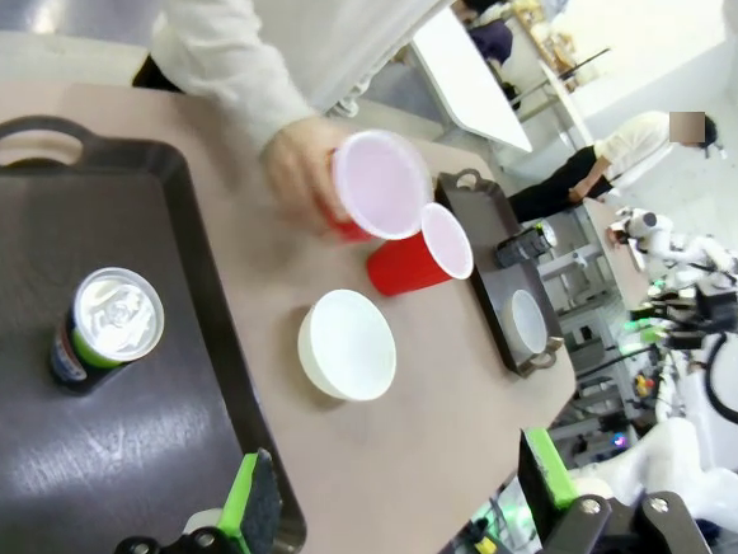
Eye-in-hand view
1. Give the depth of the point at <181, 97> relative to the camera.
0.461 metres from the camera.
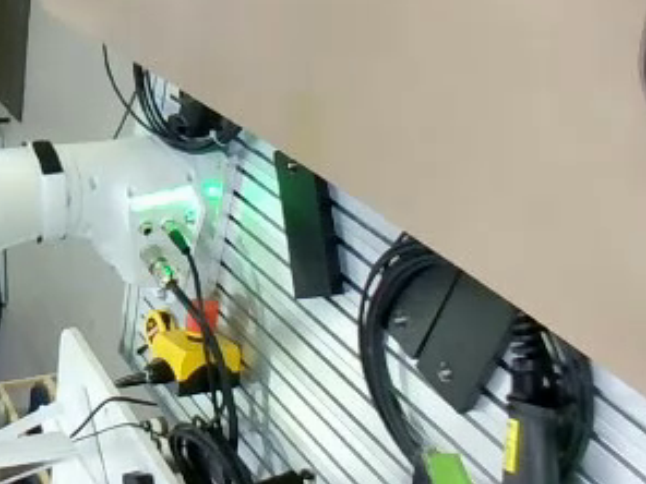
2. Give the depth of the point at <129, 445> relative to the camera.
1.018 metres from the camera.
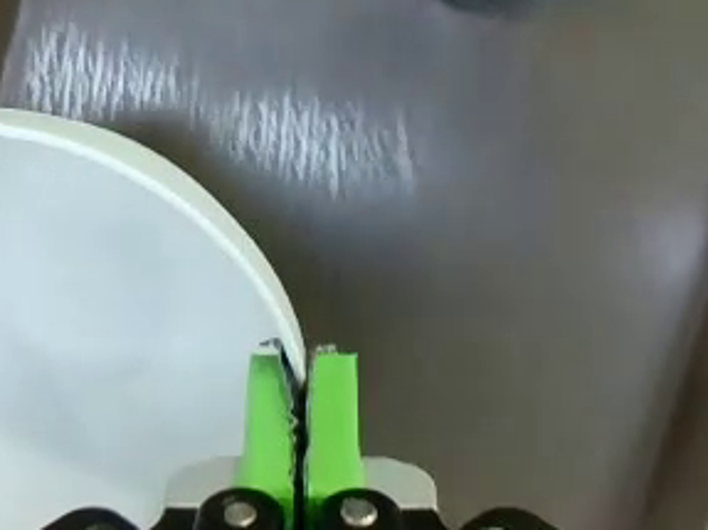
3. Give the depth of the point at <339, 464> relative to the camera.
0.123 metres from the camera.
